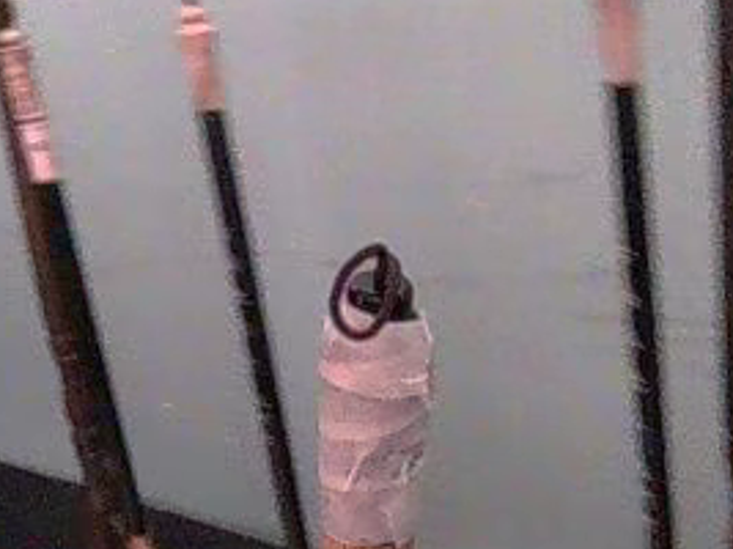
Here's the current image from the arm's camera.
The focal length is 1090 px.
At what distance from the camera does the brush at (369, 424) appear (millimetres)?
Maybe 122 millimetres.
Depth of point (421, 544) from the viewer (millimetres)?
556 millimetres from the camera.
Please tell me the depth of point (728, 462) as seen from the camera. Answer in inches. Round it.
It's about 10 inches away.
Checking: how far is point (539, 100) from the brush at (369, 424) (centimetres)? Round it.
Around 32 centimetres, point to point.
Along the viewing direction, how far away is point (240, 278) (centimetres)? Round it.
31 centimetres.
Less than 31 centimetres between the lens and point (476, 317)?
No
